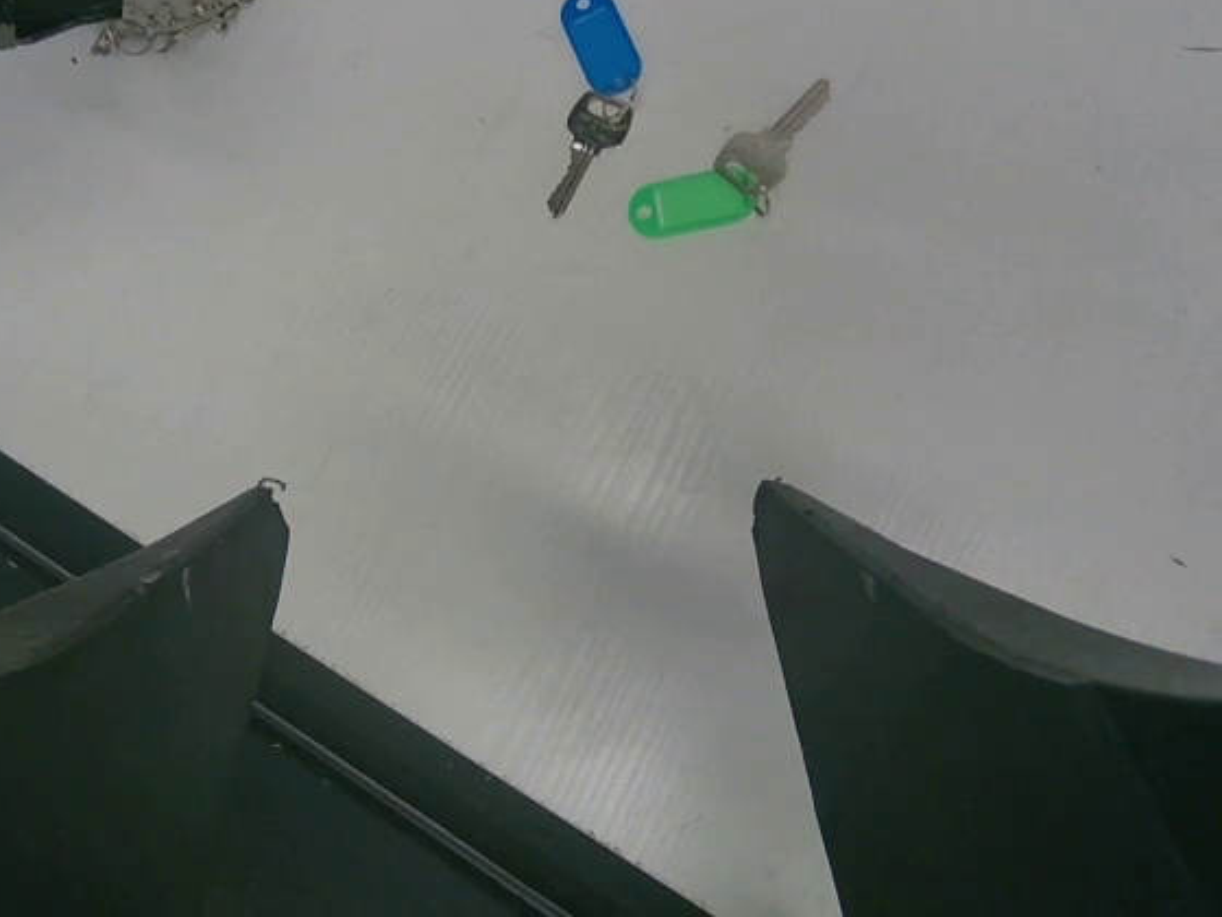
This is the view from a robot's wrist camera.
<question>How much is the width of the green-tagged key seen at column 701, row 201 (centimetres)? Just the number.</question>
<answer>2.1</answer>
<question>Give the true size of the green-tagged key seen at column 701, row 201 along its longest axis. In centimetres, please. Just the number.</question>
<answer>4.3</answer>
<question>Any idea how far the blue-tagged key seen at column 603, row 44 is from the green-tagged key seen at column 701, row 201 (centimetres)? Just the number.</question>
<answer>7.7</answer>
